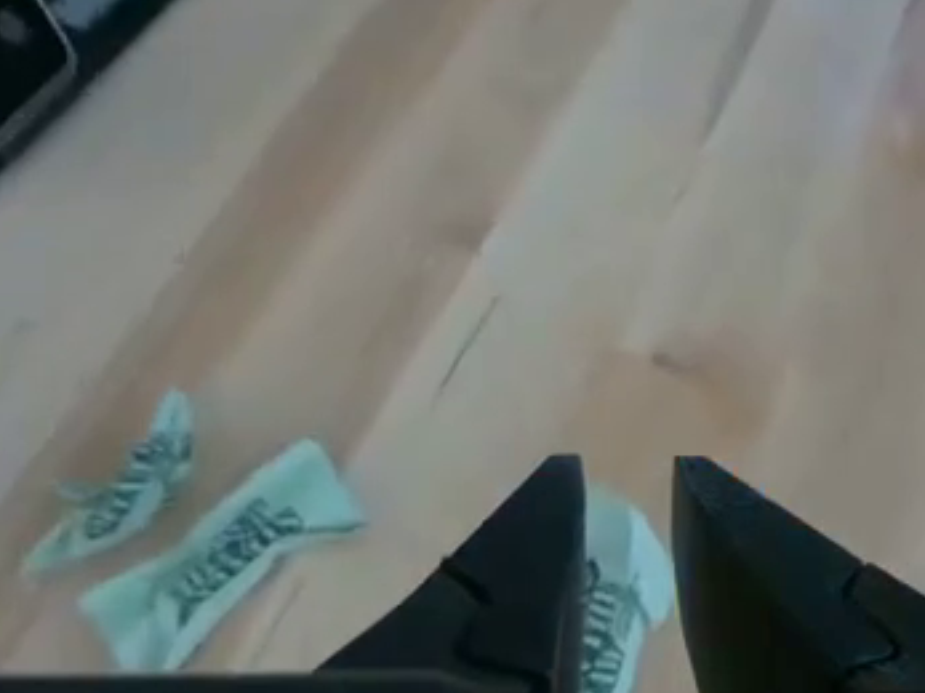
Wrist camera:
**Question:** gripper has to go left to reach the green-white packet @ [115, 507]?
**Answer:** yes

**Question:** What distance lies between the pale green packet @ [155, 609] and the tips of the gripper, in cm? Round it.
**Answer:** 13 centimetres

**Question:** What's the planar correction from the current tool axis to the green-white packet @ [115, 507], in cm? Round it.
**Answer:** left 11 centimetres; down 4 centimetres

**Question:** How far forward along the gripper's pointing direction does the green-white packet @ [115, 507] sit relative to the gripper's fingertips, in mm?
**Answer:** 71 millimetres

